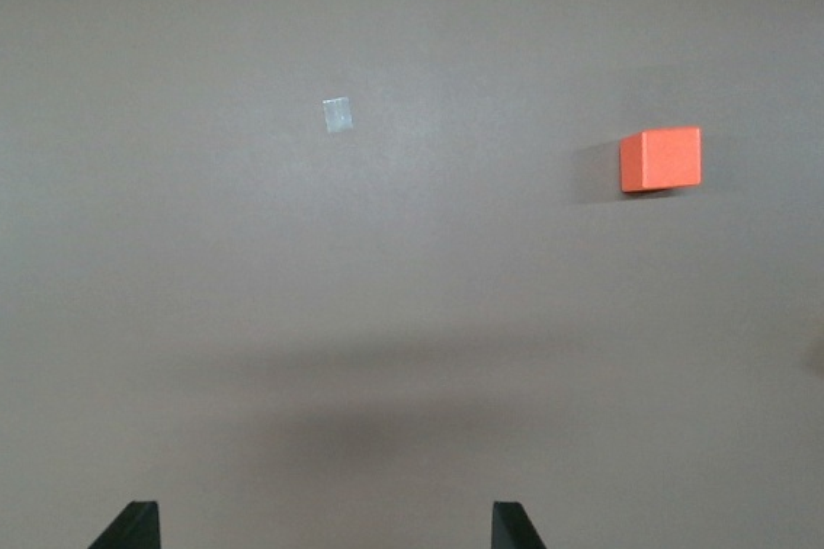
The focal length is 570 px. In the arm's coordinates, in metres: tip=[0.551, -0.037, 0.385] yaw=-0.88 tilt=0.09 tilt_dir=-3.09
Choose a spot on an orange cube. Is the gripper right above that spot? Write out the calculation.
Orange cube: pixel (660, 157)
Going straight down, the gripper lands at: (373, 303)
Gap right in the picture ≈ 0.246 m
Gap up in the picture ≈ 0.127 m
Picture right, in the arm's axes = (cos(yaw), sin(yaw)) = (cos(-0.88), sin(-0.88)) = (0.637, -0.771)
Picture up, in the arm's axes = (-sin(yaw), cos(yaw)) = (0.771, 0.637)
Move = gap right × picture right + gap up × picture up = 0.246 × (0.637, -0.771) + 0.127 × (0.771, 0.637) = (0.255, -0.109) m
Goal = tip + move = (0.551, -0.037) + (0.255, -0.109) = (0.806, -0.146) m
Distance to move = √(0.255² + (-0.109)²) = 0.277 m
Lined up (within 0.02 m)? 0.277 ≥ 0.02, so no
